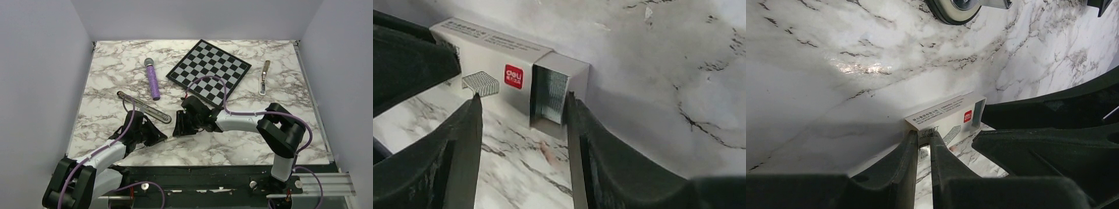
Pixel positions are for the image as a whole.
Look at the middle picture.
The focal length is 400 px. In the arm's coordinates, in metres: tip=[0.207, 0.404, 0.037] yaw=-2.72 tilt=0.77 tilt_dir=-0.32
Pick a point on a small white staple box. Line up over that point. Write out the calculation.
Small white staple box: pixel (501, 70)
Going straight down, the gripper lands at: (531, 104)
Gap right in the picture ~ -0.014 m
Gap up in the picture ~ 0.011 m
Picture right, in the arm's axes = (cos(yaw), sin(yaw)) = (cos(-2.72), sin(-2.72)) = (-0.912, -0.409)
Picture up, in the arm's axes = (-sin(yaw), cos(yaw)) = (0.409, -0.912)
Move = gap right * picture right + gap up * picture up = -0.014 * (-0.912, -0.409) + 0.011 * (0.409, -0.912) = (0.017, -0.004) m
Target = tip + move = (0.207, 0.404) + (0.017, -0.004) = (0.224, 0.400) m
Length of the move = sqrt(0.017**2 + (-0.004)**2) = 0.017 m
Already lined up (within 0.02 m)? 0.017 < 0.02, so yes
